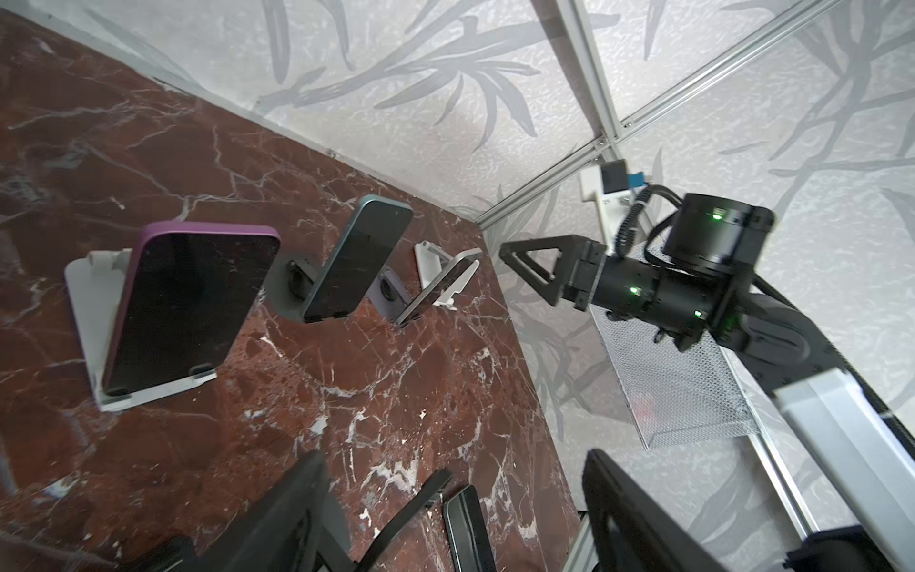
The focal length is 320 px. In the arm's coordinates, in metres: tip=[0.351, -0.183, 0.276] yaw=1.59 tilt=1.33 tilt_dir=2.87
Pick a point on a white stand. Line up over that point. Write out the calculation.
White stand: at (93, 275)
Going straight down, the gripper lands at: (157, 544)
Error right in the picture ≈ -0.118 m
Error up in the picture ≈ 0.143 m
Picture right, in the arm's axes = (cos(yaw), sin(yaw)) = (cos(1.59), sin(1.59)) = (-0.019, 1.000)
Picture up, in the arm's axes = (-sin(yaw), cos(yaw)) = (-1.000, -0.019)
Move = error right × picture right + error up × picture up = -0.118 × (-0.019, 1.000) + 0.143 × (-1.000, -0.019) = (-0.141, -0.121) m
Goal = tip + move = (0.351, -0.183) + (-0.141, -0.121) = (0.210, -0.304) m
Length of the move = √((-0.141)² + (-0.121)²) = 0.186 m
Already lined up (within 0.02 m)? 0.186 ≥ 0.02, so no
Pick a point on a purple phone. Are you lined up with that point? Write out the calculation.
Purple phone: at (198, 267)
Going straight down, the gripper lands at: (157, 544)
Error right in the picture ≈ -0.073 m (as if seen from straight overhead; perspective puts the point's pixel right of the landing spot)
Error up in the picture ≈ 0.107 m
Picture right, in the arm's axes = (cos(yaw), sin(yaw)) = (cos(1.59), sin(1.59)) = (-0.019, 1.000)
Picture up, in the arm's axes = (-sin(yaw), cos(yaw)) = (-1.000, -0.019)
Move = error right × picture right + error up × picture up = -0.073 × (-0.019, 1.000) + 0.107 × (-1.000, -0.019) = (-0.106, -0.075) m
Goal = tip + move = (0.351, -0.183) + (-0.106, -0.075) = (0.245, -0.258) m
Length of the move = √((-0.106)² + (-0.075)²) = 0.130 m
Lined up (within 0.02 m)? 0.130 ≥ 0.02, so no
